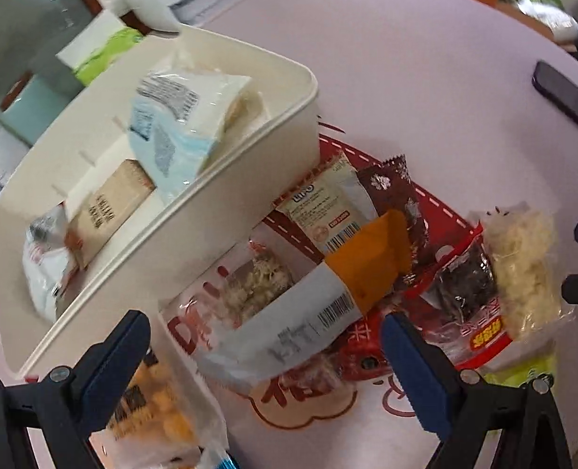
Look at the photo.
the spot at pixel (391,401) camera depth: 15.7 cm.
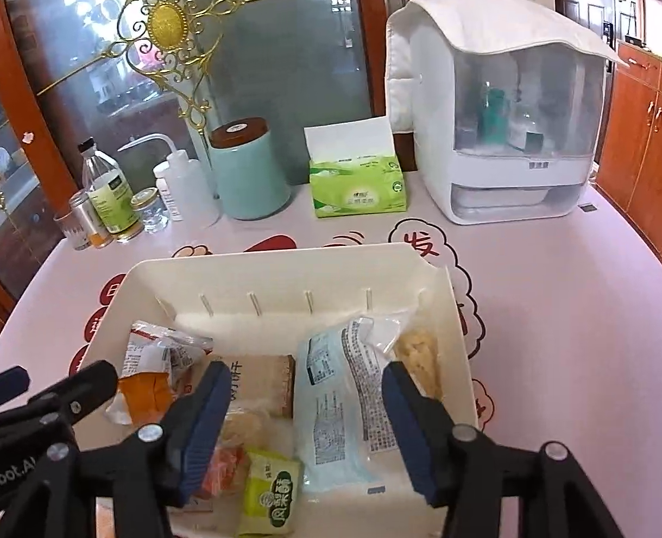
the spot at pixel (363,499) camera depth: 21.0 cm.
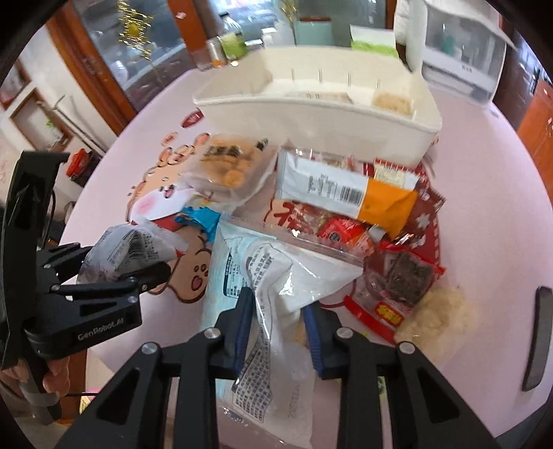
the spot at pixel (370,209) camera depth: 16.7 cm.
